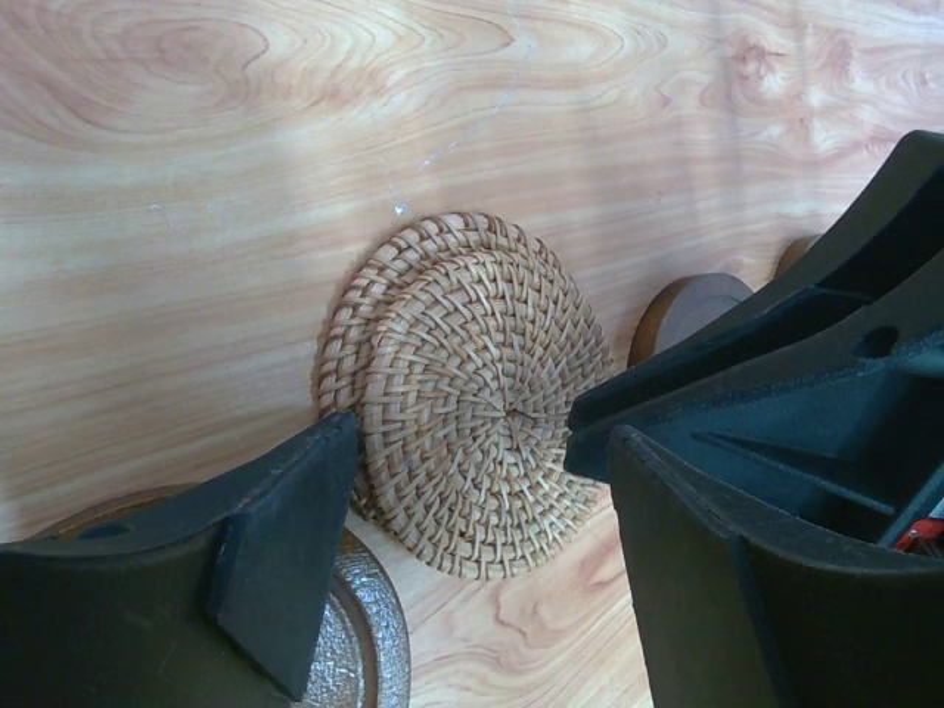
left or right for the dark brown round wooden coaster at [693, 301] Right.
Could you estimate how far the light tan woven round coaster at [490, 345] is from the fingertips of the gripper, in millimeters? About 32 mm.
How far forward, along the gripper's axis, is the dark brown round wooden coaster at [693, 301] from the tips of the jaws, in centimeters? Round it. About 10 cm.
